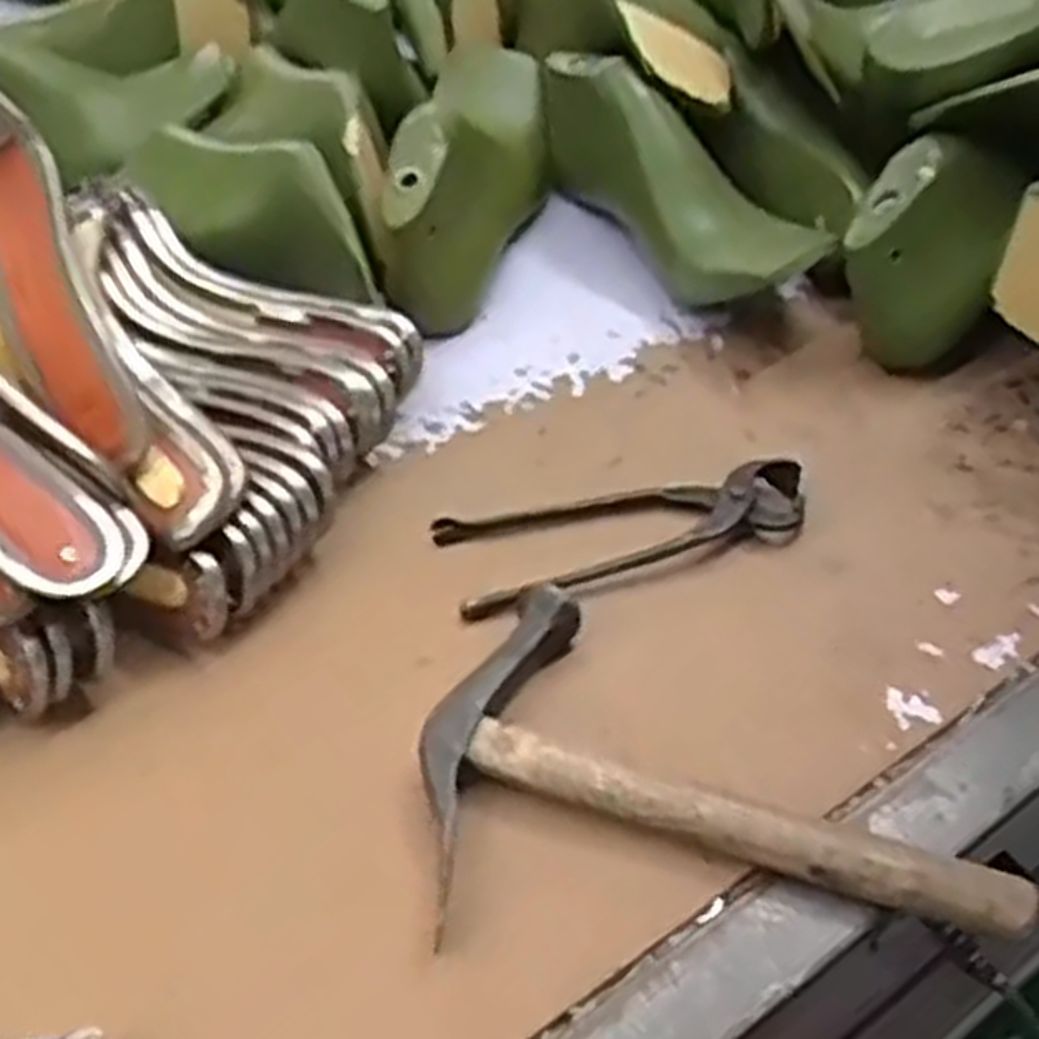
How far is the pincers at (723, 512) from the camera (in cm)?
58.2
